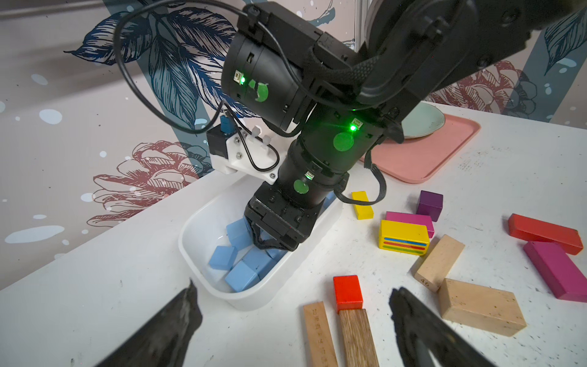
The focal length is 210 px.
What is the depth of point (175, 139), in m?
0.464
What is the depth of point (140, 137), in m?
0.419
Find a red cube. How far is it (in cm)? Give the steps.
Pixel: (347, 292)
Edge pixels: (335, 295), (361, 291)
Size in the image = √((361 − 335)² + (295 − 291)²) = 26 px
True size ≈ 2.9 cm
Distance from the camera = focal length × true size ÷ size in the image = 210 × 2.9 ÷ 26 = 23.4 cm
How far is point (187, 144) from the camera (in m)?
0.483
